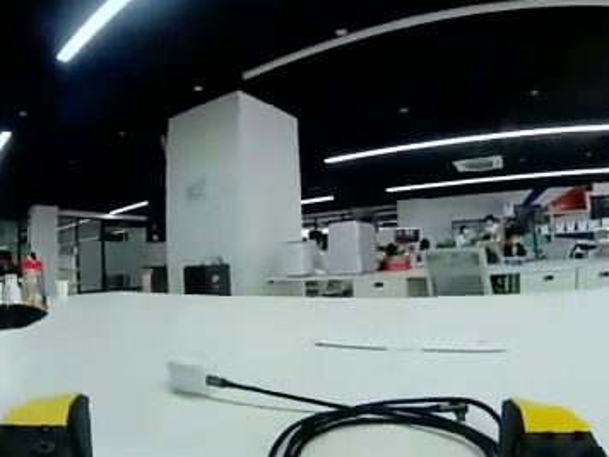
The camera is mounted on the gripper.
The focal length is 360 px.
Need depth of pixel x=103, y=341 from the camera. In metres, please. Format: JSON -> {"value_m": 0.59}
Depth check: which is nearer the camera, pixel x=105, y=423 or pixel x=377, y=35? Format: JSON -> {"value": "pixel x=105, y=423"}
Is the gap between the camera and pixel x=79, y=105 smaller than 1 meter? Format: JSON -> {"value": false}
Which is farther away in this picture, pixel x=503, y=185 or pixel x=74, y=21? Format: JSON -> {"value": "pixel x=503, y=185"}
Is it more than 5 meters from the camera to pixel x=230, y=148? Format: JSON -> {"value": false}
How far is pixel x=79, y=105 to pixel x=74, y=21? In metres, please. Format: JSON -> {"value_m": 1.39}
